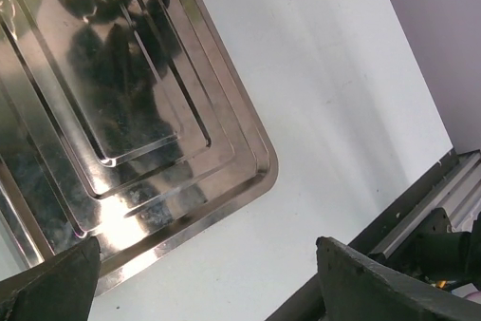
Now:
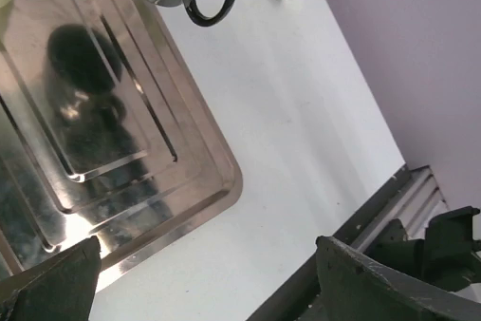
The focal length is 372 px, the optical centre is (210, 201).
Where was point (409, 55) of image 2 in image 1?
[466, 28]
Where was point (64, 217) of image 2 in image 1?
[95, 202]
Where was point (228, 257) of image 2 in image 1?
[260, 246]
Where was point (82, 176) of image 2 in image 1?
[113, 160]
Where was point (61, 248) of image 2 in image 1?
[91, 234]
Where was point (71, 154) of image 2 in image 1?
[103, 137]
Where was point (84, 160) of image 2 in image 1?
[116, 144]
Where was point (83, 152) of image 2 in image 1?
[114, 135]
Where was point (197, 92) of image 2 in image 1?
[233, 71]
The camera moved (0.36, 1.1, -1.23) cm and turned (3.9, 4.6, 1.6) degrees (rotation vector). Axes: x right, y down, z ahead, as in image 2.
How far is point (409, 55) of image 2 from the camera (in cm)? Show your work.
Match in image 1: (466, 28)
Lens distortion: small
Without the rotation = (466, 28) rotated by (-3.9, -4.6, -1.6) degrees = (414, 59)
Parallax in x = 414 - 409 = 5 px, too small to triangulate
Depth ≈ 67.7 cm
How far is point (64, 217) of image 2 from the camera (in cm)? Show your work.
Match in image 1: (95, 202)
Lens distortion: small
Without the rotation = (95, 202) rotated by (-3.9, -4.6, -1.6) degrees = (61, 232)
Parallax in y = 232 - 217 = 15 px
Pixels from centre = 232 - 201 = 31 px
Depth = (focal length × move down - pixels from centre × move ahead) / parallax = (372 × 1.1 - 31 × (-1.23)) / 15 = (409.2 - (-38.13)) / 15 = 447.33 / 15 = 29.8 cm
